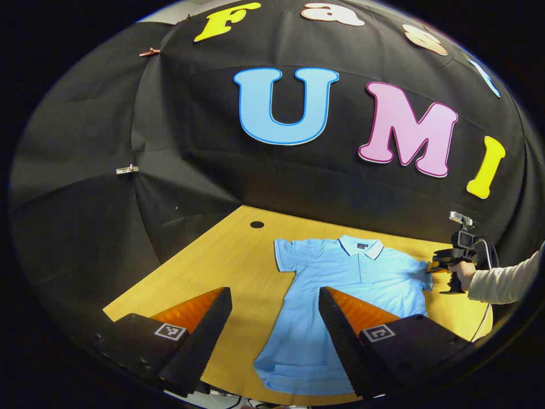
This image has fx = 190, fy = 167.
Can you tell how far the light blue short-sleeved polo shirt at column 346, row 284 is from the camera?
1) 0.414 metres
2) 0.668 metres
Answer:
1
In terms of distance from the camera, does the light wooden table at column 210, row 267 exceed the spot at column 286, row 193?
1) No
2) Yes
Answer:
1
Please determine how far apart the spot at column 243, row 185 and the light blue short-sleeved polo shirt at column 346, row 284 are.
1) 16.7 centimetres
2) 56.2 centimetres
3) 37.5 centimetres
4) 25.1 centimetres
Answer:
2
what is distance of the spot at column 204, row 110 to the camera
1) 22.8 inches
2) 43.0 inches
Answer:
1
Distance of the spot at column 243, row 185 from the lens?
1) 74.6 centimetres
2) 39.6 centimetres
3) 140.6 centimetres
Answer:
1
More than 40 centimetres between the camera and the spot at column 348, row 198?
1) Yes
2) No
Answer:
1
